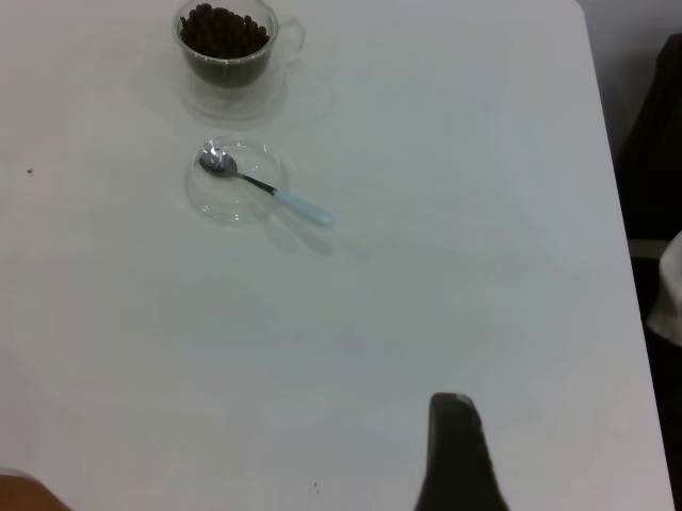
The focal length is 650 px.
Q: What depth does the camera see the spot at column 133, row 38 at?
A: Approximately 63.2 cm
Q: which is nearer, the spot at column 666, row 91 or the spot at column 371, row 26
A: The spot at column 371, row 26
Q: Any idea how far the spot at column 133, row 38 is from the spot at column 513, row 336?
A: Approximately 45.0 cm
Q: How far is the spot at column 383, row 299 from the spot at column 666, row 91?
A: Approximately 57.6 cm
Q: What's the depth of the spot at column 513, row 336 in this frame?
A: Approximately 51.2 cm
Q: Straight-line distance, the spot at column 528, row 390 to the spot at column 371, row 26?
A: Approximately 40.2 cm
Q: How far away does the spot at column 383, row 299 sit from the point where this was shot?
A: Approximately 51.8 cm
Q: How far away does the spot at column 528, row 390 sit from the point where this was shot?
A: Approximately 49.1 cm
